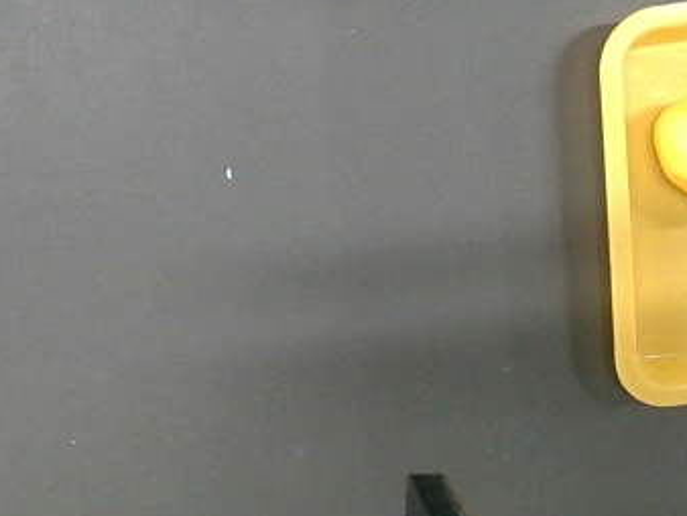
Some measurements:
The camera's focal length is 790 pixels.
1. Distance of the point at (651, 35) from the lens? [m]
0.519 m
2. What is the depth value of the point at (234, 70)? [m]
0.506 m
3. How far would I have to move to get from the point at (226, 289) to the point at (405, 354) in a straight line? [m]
0.132 m
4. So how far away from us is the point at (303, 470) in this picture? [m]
0.566 m
